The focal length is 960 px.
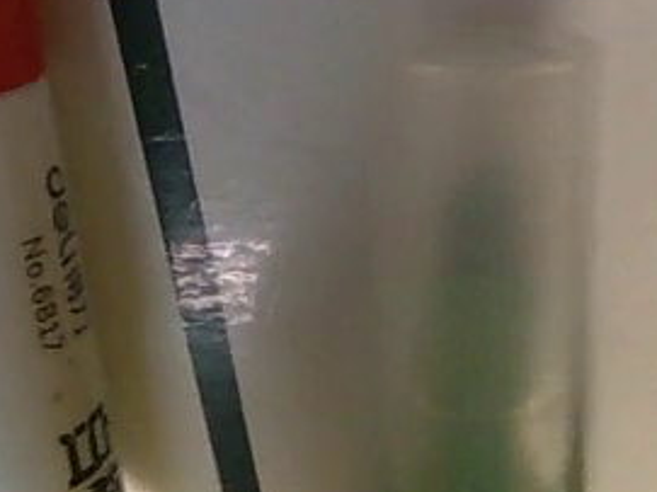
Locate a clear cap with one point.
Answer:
[481,384]

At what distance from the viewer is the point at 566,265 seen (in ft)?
0.245

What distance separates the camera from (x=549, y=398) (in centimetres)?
7.9

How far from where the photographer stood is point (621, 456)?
0.266 ft

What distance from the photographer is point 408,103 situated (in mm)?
73

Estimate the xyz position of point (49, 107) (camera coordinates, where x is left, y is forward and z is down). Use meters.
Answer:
(0.021, 0.077, -0.011)

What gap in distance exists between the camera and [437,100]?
0.072 m

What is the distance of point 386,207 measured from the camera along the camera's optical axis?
0.077m

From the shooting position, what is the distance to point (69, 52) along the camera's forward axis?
7.9cm

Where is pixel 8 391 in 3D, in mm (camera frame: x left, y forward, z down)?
(24, 78, 11)

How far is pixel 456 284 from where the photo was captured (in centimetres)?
7.7

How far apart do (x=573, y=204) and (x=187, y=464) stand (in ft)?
0.147

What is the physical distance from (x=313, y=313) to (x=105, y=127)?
23 millimetres
